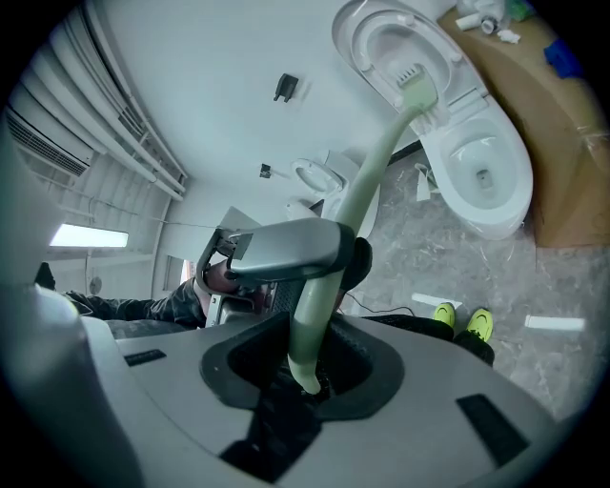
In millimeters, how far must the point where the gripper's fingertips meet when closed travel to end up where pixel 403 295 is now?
1049

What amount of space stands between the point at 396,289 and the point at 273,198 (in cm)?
253.7

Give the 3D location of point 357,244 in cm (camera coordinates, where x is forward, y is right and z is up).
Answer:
(8.1, 3.2, -0.1)

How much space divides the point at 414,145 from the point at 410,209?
0.561 m

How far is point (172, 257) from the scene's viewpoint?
2403 mm

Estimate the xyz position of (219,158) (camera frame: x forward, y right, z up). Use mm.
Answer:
(1679, -1174, 1189)

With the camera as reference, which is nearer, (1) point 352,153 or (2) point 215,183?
(1) point 352,153

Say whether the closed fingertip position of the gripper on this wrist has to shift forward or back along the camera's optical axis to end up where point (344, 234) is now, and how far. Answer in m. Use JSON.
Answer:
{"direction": "back", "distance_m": 0.041}

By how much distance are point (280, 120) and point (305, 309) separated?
1.435 metres

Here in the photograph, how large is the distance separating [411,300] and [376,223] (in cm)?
73.1

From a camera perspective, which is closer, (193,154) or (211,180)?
(193,154)

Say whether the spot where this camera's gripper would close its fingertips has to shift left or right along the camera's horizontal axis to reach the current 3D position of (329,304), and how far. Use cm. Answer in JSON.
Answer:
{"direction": "right", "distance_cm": 2.4}

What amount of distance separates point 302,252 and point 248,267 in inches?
1.67

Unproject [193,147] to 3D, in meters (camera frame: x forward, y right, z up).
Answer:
(1.441, -1.474, 1.297)

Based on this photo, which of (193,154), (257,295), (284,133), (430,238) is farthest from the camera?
(193,154)

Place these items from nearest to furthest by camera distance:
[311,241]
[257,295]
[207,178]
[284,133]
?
1. [311,241]
2. [257,295]
3. [284,133]
4. [207,178]

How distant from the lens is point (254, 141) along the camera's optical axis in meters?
1.302

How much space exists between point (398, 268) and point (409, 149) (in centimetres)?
100.9

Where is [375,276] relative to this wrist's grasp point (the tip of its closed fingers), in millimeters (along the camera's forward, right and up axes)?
(1013, 605, -227)

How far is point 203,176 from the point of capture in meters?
2.264

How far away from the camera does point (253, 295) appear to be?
0.152 metres

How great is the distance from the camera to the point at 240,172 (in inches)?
77.40

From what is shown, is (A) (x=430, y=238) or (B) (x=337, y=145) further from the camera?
(B) (x=337, y=145)

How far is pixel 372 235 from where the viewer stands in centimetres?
126.0

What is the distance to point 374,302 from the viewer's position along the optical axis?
41.36 inches

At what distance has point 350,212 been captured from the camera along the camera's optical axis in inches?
3.19

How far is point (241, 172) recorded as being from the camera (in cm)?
198.7
